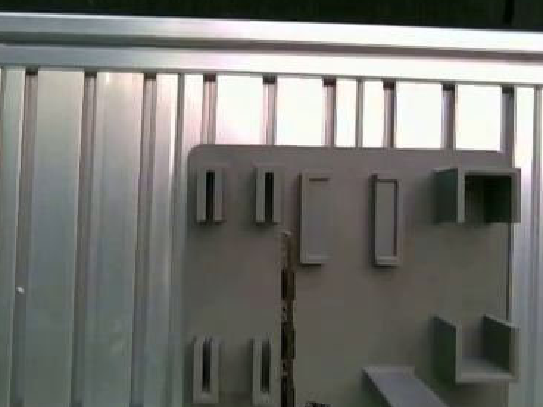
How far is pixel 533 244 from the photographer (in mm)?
388

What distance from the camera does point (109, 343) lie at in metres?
0.375

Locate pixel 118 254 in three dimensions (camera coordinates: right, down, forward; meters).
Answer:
(-0.099, 0.033, 0.376)

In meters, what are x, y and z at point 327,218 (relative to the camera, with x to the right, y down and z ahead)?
(0.035, 0.009, 0.374)

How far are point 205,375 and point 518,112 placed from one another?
0.870ft

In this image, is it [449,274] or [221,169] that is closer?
[221,169]

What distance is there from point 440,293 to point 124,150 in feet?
0.736

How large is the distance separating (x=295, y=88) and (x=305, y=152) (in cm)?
4.3

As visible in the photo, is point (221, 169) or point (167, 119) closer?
point (221, 169)

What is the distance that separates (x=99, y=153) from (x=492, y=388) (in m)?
0.297

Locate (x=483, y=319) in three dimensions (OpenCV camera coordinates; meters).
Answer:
(0.135, 0.074, 0.378)

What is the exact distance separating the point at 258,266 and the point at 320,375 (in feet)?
0.263

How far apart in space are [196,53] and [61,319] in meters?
0.195

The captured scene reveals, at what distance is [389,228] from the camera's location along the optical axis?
1.213 feet

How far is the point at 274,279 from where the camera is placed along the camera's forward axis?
0.374 m

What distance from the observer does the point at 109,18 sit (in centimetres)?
37.8

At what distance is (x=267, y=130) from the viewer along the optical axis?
1.260 ft

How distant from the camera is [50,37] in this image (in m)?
0.378

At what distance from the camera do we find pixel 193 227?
1.225ft

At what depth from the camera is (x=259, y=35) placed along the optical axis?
0.381m
